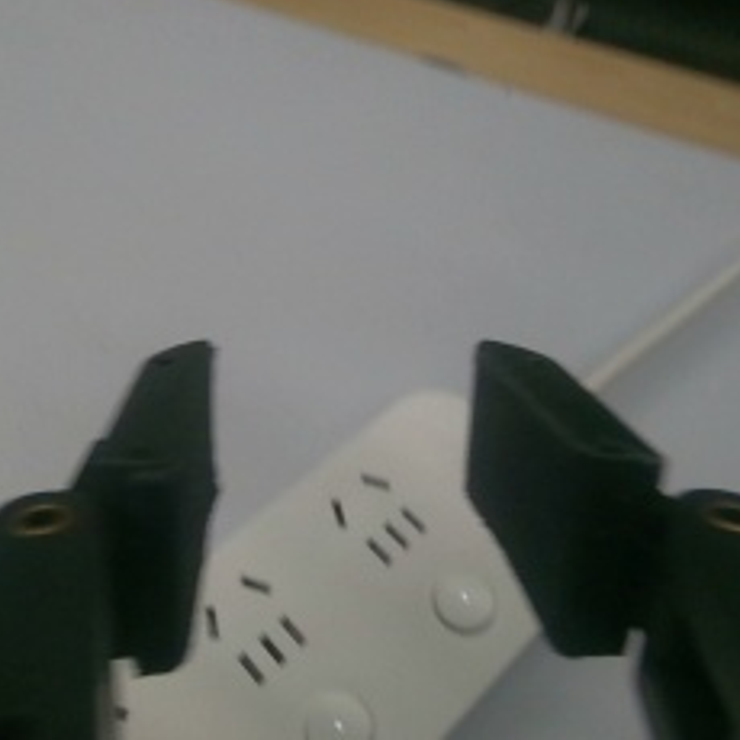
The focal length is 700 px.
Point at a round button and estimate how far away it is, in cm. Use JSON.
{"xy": [461, 596], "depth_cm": 16.7}
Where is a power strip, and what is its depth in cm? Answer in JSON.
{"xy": [368, 619], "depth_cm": 16.5}
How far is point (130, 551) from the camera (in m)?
0.072
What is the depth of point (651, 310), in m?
0.262
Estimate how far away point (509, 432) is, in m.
0.088
